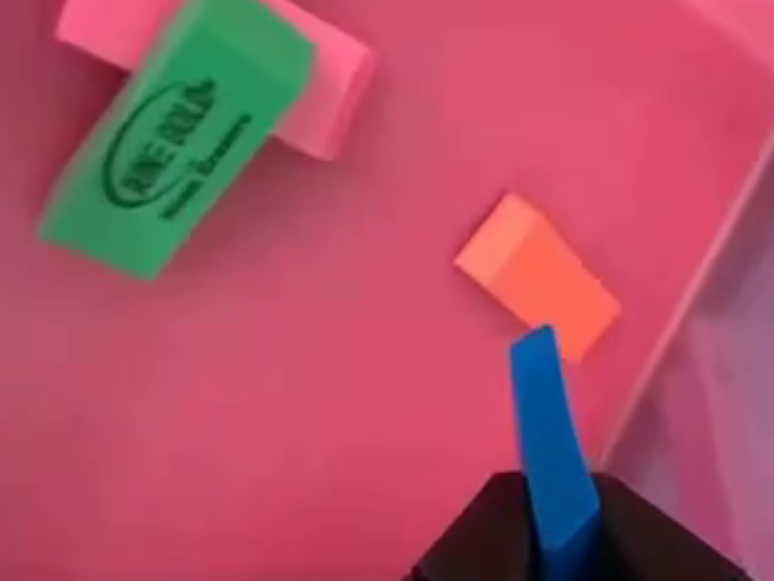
(1) A person stands across from the camera looking straight at it. To that person, is the blue eraser seen at x=550, y=480 on the right or left side of the green eraser seen at x=179, y=132?
[A] left [B] right
Solution: A
(2) If a level laser beam moves downward across the image from its top, which of the blue eraser seen at x=550, y=480 or the green eraser seen at x=179, y=132 does it cross first?
[A] the green eraser [B] the blue eraser
Solution: A
